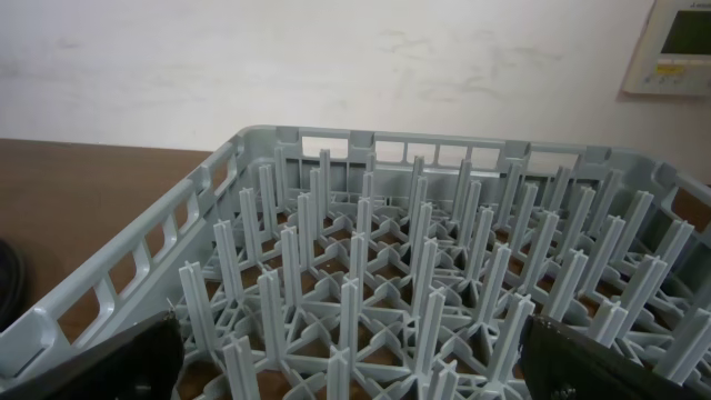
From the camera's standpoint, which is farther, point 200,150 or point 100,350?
point 200,150

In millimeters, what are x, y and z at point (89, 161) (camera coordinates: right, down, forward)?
(-438, -64, 596)

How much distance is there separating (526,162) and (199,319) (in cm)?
39.4

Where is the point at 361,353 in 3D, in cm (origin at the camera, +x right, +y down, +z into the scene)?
(0.7, 11.5, 26.8)

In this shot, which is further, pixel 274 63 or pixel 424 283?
pixel 274 63

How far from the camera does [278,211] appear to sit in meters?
0.454

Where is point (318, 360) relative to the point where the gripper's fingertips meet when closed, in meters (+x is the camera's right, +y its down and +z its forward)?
(-0.024, 0.081, 0.166)

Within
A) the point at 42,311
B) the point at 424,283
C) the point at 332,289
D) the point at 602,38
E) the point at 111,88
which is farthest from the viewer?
the point at 111,88

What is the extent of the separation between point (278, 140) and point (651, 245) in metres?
0.449

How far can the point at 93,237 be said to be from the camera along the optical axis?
16.30 inches

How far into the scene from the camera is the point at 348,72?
56.2 centimetres

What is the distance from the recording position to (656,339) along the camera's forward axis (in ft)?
0.950

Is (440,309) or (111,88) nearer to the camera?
(440,309)

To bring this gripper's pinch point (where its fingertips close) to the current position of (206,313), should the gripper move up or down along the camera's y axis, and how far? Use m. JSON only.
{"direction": "down", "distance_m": 0.046}

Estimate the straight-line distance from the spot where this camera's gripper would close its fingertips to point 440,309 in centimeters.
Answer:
14.2

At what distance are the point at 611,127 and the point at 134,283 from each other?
66.0 cm

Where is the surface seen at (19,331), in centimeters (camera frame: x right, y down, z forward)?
(-16.7, 6.6, 18.0)

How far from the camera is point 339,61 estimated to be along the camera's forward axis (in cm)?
55.5

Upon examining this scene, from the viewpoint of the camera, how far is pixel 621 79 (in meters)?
0.525

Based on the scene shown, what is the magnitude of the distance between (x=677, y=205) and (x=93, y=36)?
32.63 inches

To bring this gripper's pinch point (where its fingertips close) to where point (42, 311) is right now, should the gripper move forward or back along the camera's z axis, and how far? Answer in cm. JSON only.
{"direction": "forward", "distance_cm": 9.3}

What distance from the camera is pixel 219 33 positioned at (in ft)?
1.818

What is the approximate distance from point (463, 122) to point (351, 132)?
220 mm

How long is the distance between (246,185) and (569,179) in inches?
15.94

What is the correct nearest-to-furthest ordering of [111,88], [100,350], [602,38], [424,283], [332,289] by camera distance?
[100,350], [424,283], [332,289], [602,38], [111,88]

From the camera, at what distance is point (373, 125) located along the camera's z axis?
59.7 centimetres

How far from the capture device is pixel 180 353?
9.5 cm
